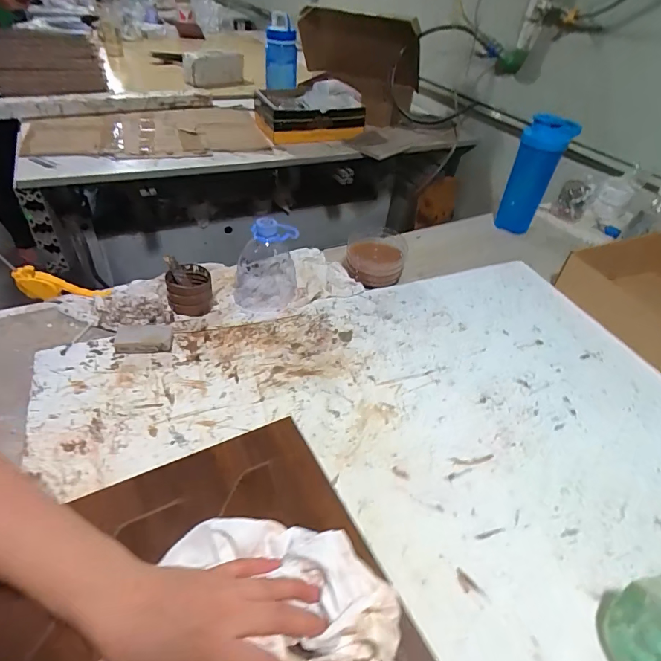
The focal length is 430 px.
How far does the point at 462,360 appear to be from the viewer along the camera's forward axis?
0.622 m

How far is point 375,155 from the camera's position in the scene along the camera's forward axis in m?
1.366

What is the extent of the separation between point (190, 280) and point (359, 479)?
38.7cm

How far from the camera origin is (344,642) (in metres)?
0.325

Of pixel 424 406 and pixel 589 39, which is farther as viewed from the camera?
pixel 589 39

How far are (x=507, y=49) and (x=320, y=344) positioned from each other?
1140 mm

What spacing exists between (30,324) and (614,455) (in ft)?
2.632

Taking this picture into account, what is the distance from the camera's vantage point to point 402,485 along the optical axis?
1.535ft

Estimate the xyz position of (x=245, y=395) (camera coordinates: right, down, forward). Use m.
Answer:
(-0.108, 0.083, 0.541)

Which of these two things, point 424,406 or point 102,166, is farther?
point 102,166

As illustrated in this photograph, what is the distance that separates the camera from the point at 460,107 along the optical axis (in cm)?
145.3

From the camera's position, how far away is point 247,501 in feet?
1.360

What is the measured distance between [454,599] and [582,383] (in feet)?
1.222

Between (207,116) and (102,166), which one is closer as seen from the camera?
(102,166)

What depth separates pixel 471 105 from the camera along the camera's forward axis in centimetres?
144.6

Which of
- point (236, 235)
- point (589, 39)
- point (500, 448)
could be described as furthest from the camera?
point (236, 235)

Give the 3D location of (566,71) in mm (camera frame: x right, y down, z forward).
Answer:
(650, -715, 1181)

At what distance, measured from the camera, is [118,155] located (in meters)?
1.145

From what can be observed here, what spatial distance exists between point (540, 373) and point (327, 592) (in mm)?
442

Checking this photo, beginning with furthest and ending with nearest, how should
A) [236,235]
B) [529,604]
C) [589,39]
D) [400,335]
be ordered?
1. [236,235]
2. [589,39]
3. [400,335]
4. [529,604]

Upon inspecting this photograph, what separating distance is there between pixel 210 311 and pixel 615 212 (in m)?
0.998

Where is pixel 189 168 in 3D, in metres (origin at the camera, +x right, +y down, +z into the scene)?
(-0.384, -0.443, 1.166)

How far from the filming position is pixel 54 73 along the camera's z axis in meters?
1.500
